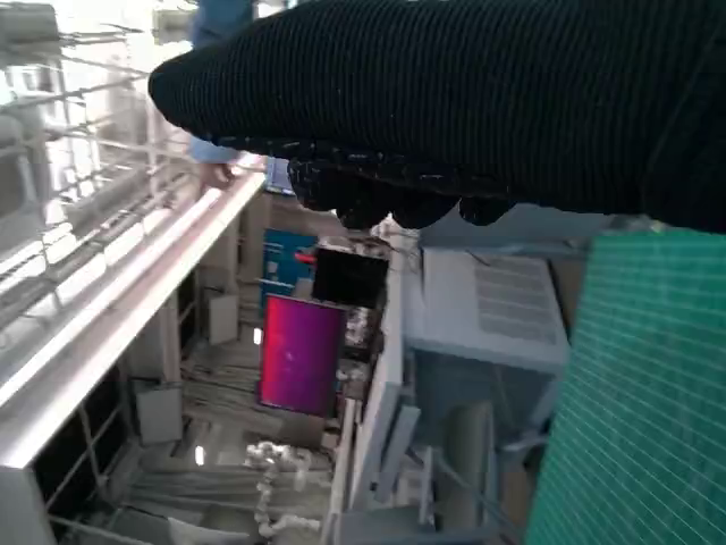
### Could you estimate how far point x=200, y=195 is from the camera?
196.1in

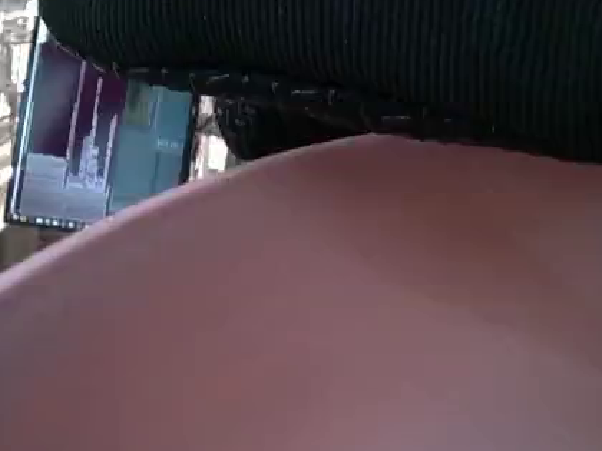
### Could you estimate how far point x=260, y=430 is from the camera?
3.1in

